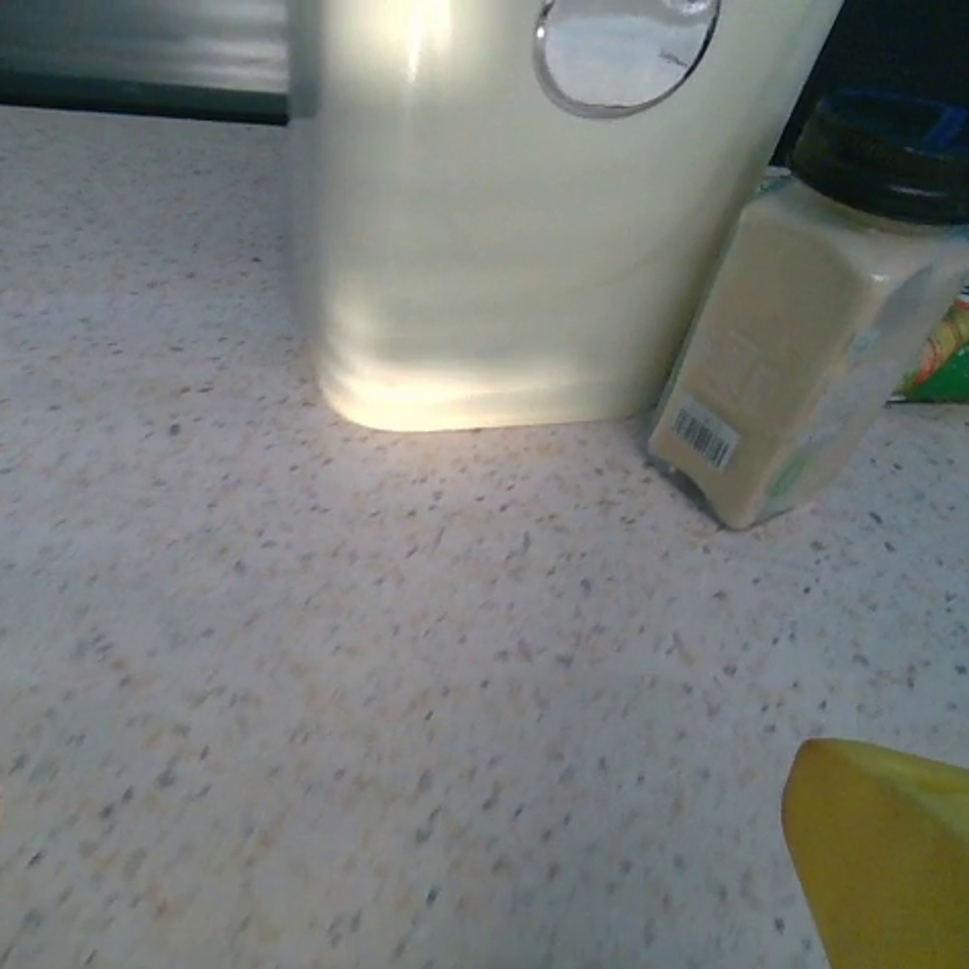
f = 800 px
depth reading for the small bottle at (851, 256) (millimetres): 171
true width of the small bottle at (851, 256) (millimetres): 54
